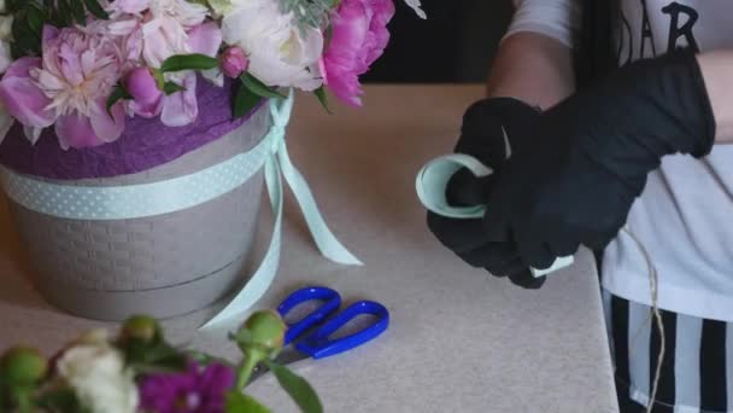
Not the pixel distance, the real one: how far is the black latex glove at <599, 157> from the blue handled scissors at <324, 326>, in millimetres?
Approx. 248 millimetres.
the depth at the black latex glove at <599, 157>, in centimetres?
Approx. 100.6 centimetres.
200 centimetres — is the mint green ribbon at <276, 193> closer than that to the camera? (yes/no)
Yes.
